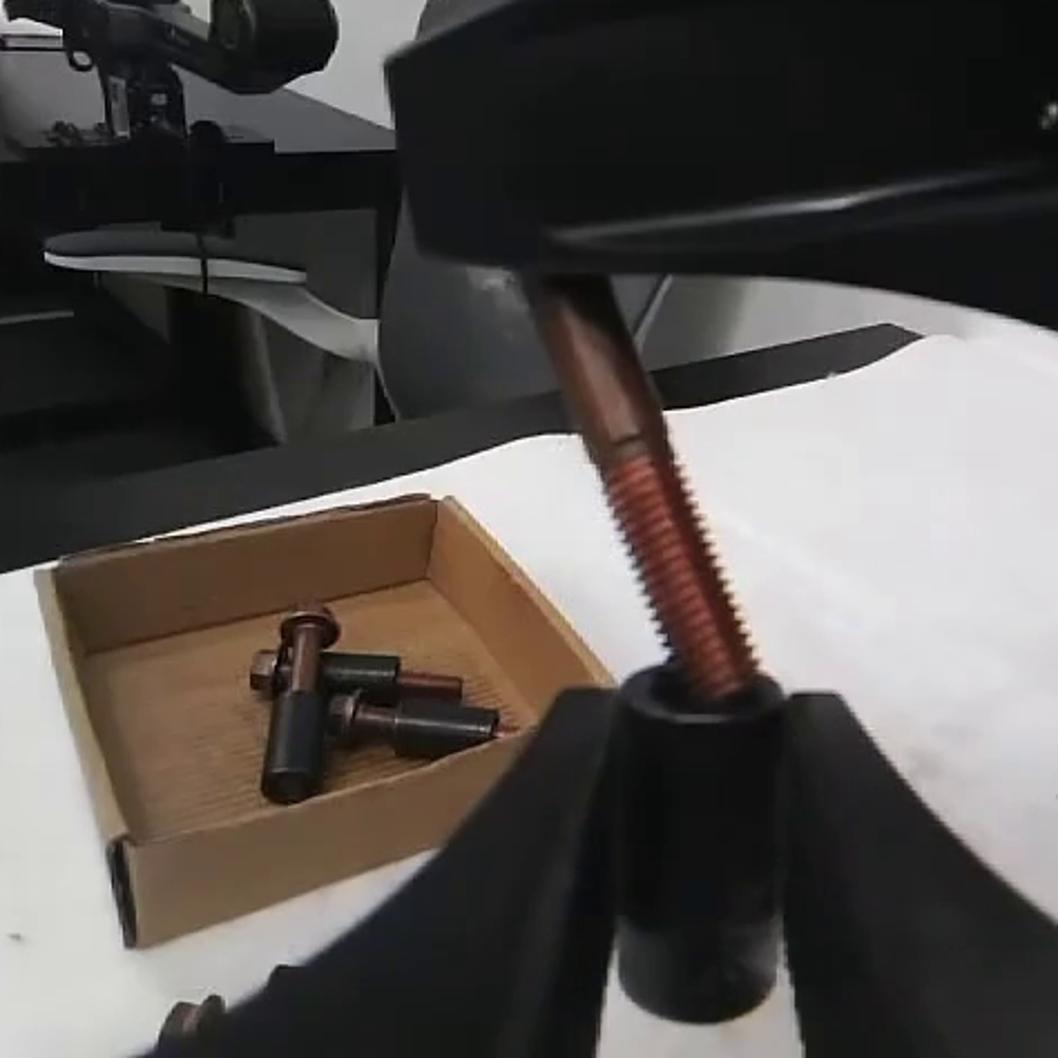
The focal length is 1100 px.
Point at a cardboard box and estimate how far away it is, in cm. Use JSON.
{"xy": [85, 601], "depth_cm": 41.4}
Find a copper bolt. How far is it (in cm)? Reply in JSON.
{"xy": [664, 572], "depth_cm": 11.1}
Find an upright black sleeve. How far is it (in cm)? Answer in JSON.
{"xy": [693, 936], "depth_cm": 10.8}
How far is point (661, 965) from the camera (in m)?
0.109
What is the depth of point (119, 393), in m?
2.209
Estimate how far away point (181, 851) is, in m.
0.301
